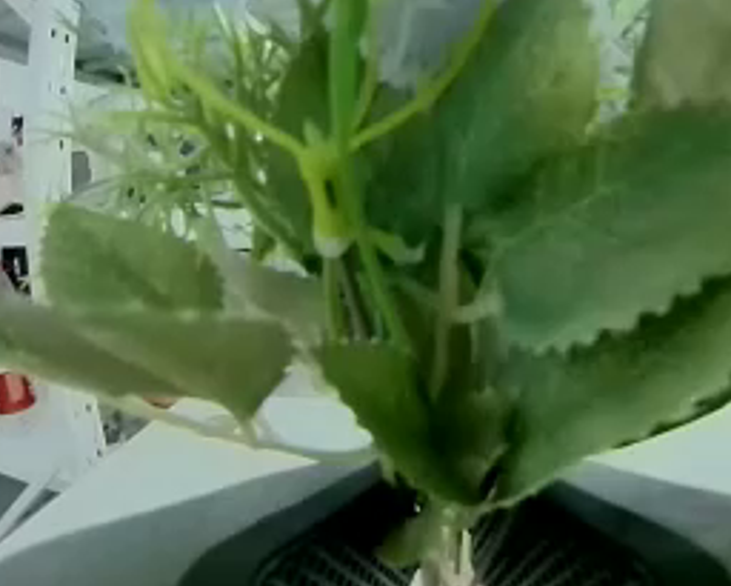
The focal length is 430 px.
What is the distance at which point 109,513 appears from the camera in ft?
1.207

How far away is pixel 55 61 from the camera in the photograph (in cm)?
38.8

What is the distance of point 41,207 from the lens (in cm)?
40.8

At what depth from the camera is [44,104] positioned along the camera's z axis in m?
0.391
